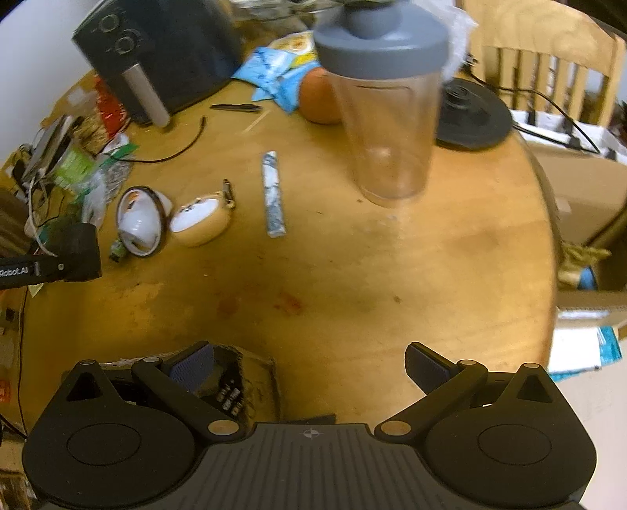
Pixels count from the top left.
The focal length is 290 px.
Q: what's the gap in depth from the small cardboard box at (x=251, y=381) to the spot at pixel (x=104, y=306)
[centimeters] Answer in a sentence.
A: The depth of the spot at pixel (x=104, y=306) minus the depth of the small cardboard box at (x=251, y=381) comes out to 14.9 centimeters.
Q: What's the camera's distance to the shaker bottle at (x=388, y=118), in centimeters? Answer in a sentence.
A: The picture puts the shaker bottle at (x=388, y=118) at a depth of 17.5 centimeters.
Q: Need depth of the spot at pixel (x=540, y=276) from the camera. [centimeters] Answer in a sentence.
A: From the lens, the spot at pixel (x=540, y=276) is about 21.3 centimeters away.
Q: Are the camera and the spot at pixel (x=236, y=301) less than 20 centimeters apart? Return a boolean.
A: false
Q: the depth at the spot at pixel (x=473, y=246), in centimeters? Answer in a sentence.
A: Seen from the camera, the spot at pixel (x=473, y=246) lies at a depth of 24.1 centimeters.
